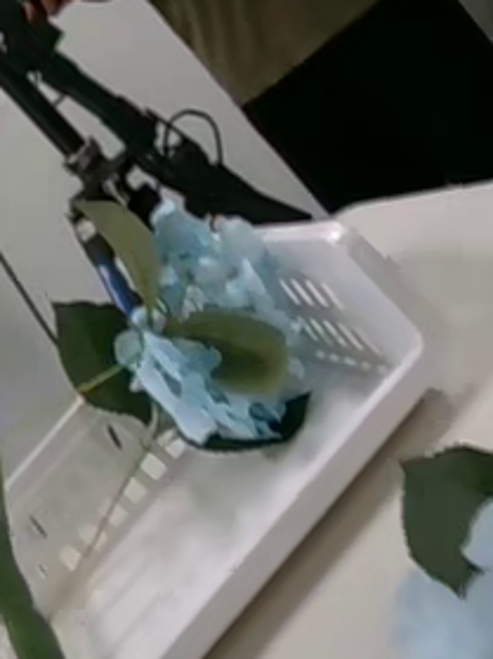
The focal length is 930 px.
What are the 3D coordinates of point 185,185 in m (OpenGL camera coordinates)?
(-0.066, 0.152, -0.985)

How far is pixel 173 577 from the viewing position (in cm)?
63.8

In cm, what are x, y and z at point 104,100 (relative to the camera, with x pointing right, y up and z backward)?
(-14.4, 23.1, -93.4)

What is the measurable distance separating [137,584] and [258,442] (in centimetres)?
13.8

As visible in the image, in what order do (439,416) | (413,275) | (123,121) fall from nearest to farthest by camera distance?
(439,416) < (413,275) < (123,121)

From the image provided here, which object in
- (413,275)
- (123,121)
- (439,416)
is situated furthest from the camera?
(123,121)

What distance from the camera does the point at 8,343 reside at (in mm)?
2239

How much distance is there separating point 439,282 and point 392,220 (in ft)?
0.583

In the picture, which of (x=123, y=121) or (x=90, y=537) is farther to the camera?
(x=123, y=121)

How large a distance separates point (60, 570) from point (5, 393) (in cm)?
157.9

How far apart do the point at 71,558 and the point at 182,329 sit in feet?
0.792

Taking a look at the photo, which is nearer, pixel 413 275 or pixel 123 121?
pixel 413 275

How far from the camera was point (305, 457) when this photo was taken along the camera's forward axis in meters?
0.623

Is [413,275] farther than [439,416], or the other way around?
[413,275]

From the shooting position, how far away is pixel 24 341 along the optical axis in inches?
88.54

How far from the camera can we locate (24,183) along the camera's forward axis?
214.4 centimetres

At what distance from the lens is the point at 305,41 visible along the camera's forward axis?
1.295 metres

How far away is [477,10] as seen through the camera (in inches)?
74.25

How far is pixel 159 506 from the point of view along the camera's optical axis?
0.745 metres

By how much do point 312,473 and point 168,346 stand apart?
5.69 inches

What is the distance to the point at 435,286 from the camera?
2.272ft

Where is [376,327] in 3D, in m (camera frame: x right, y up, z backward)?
(0.080, 0.001, -0.588)

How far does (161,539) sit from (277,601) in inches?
7.15
